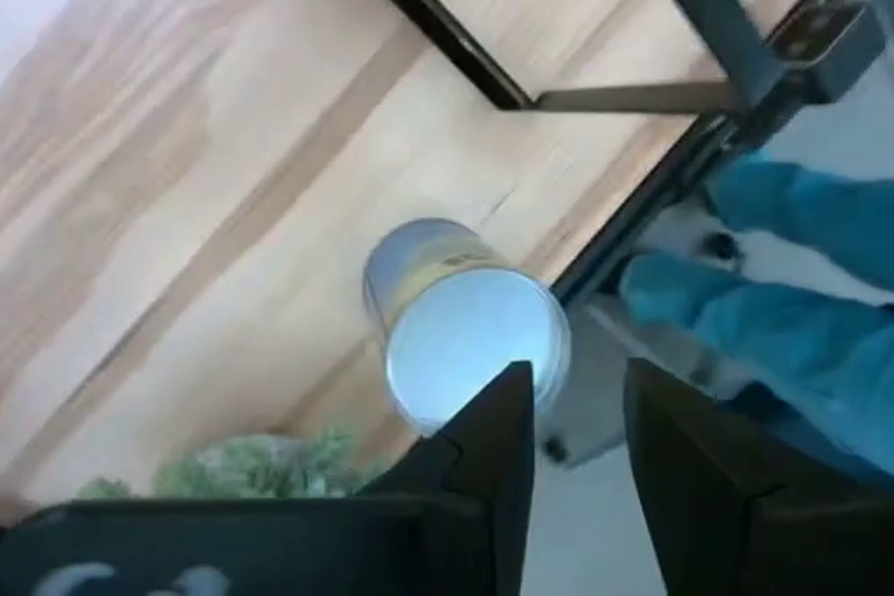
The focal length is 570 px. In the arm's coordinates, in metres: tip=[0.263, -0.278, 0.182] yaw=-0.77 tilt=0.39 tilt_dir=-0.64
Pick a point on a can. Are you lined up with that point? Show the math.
Can: at (468, 316)
Where the gripper would land: (444, 259)
Offset right in the image ≈ 0.004 m
Offset up in the image ≈ -0.017 m
Image right, in the arm's axes = (cos(yaw), sin(yaw)) = (cos(-0.77), sin(-0.77)) = (0.718, -0.696)
Image up, in the arm's axes = (-sin(yaw), cos(yaw)) = (0.696, 0.718)
Move = offset right × image right + offset up × image up = 0.004 × (0.718, -0.696) + (-0.017) × (0.696, 0.718) = (-0.009, -0.015) m
New position = tip + move = (0.263, -0.278) + (-0.009, -0.015) = (0.254, -0.293) m
Distance to move = √((-0.009)² + (-0.015)²) = 0.017 m
Lined up (within 0.02 m)? 0.017 < 0.02, so yes
